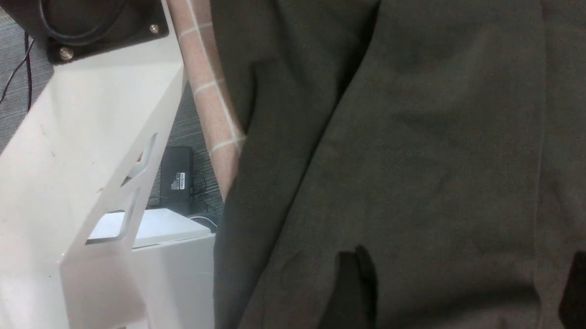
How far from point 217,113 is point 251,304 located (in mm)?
141

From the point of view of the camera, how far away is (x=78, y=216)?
389 mm

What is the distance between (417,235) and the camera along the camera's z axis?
300 mm

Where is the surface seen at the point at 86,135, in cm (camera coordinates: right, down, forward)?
(-17.3, -2.4, 37.9)

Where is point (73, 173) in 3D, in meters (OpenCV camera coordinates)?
(-0.186, 0.008, 0.384)

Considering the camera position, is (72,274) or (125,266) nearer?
(72,274)

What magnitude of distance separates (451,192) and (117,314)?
1.158 feet

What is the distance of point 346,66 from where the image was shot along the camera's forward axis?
1.117 feet

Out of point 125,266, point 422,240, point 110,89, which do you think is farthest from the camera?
point 125,266

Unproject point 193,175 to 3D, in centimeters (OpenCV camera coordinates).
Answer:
(-22.5, 2.4, 101.4)

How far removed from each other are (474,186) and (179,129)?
838 mm

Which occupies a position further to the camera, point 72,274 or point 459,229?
point 72,274

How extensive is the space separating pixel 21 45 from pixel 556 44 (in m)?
1.25

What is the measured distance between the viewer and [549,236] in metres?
0.30

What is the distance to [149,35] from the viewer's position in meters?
0.36

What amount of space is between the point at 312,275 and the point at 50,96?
0.26m

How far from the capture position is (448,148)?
31.7cm

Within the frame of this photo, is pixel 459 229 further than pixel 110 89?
No

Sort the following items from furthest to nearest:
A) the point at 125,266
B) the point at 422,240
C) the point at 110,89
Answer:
the point at 125,266
the point at 110,89
the point at 422,240

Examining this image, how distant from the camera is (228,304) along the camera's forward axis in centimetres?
29.5

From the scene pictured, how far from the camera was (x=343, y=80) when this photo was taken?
33.7 cm

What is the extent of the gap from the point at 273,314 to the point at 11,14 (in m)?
0.28

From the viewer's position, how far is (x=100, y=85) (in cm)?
37.3
